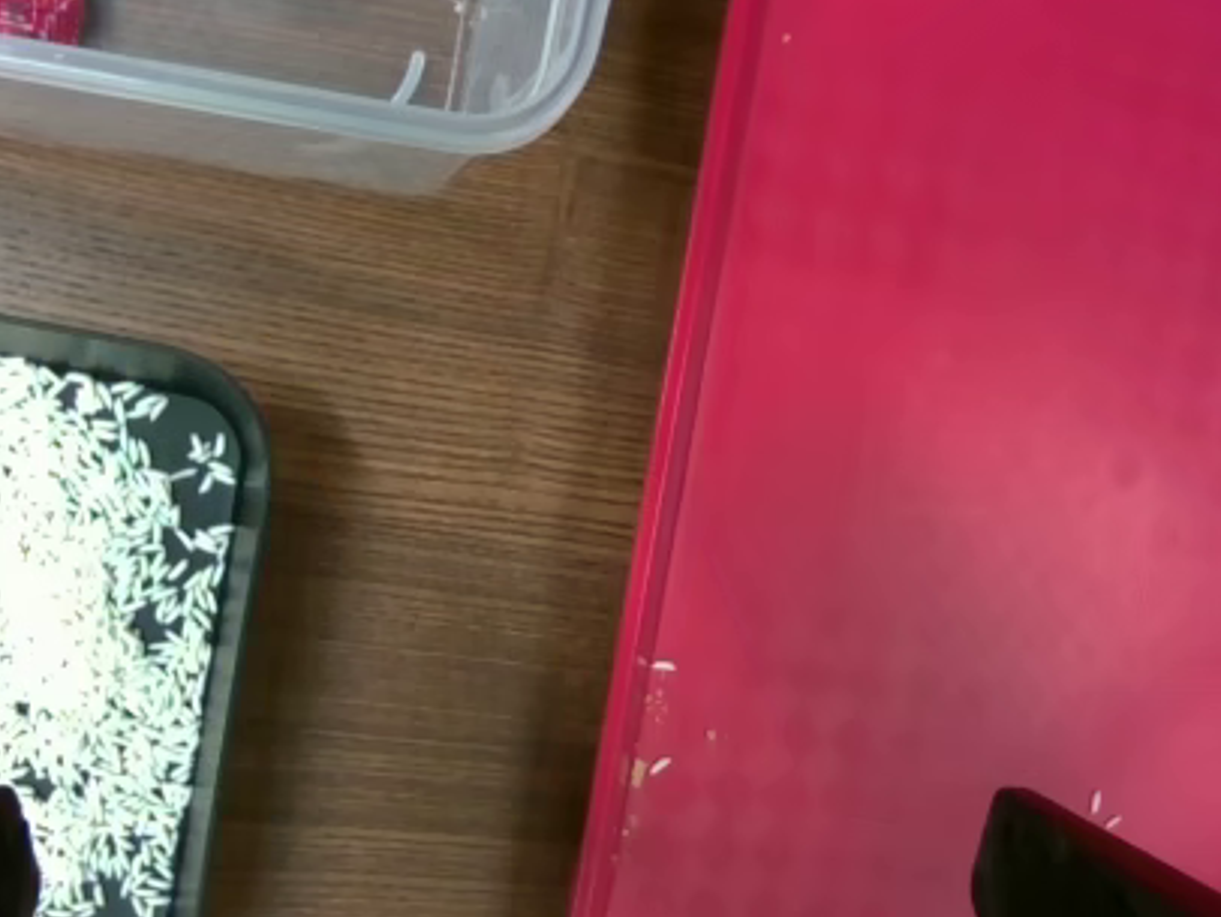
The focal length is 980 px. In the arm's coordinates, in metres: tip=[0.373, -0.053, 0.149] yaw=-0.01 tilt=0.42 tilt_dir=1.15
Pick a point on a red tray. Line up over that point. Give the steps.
Red tray: at (1057, 530)
Where the gripper would land: (399, 579)
Error right in the image ≈ 0.192 m
Error up in the image ≈ 0.011 m
Image right, in the arm's axes = (cos(yaw), sin(yaw)) = (cos(-0.01), sin(-0.01)) = (1.000, -0.010)
Image up, in the arm's axes = (-sin(yaw), cos(yaw)) = (0.010, 1.000)
Move = error right × image right + error up × image up = 0.192 × (1.000, -0.010) + 0.011 × (0.010, 1.000) = (0.192, 0.009) m
Target = tip + move = (0.373, -0.053) + (0.192, 0.009) = (0.565, -0.044) m
Distance to move = √(0.192² + 0.009²) = 0.192 m
Lined up before the move (within 0.02 m)? 0.192 ≥ 0.02, so no
